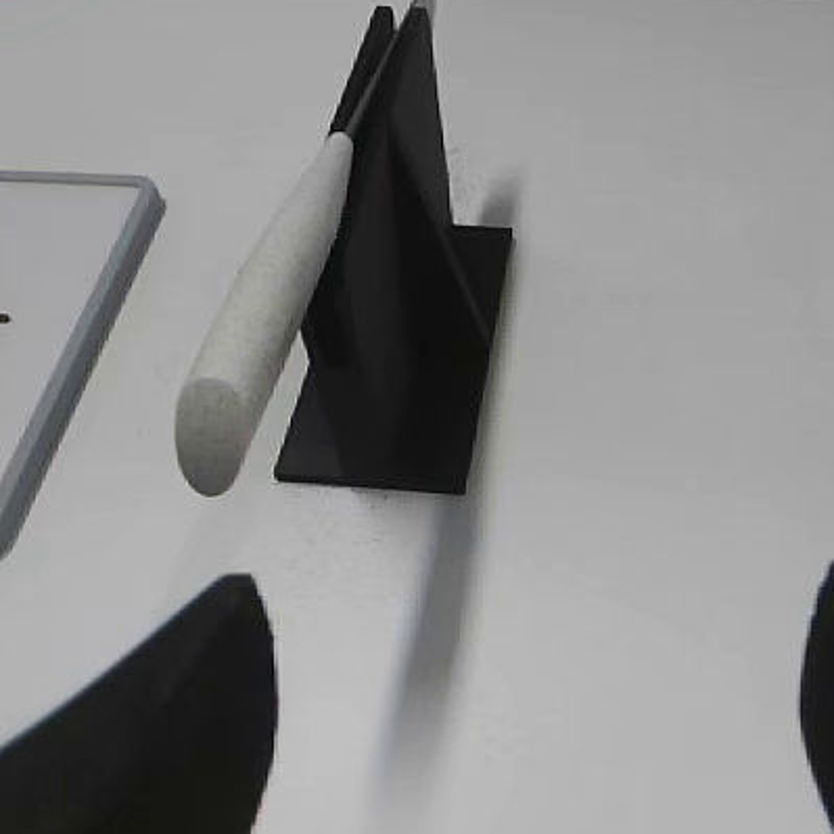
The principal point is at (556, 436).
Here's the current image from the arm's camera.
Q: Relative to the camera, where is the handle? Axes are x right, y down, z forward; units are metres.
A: (-0.076, -0.033, 0.274)
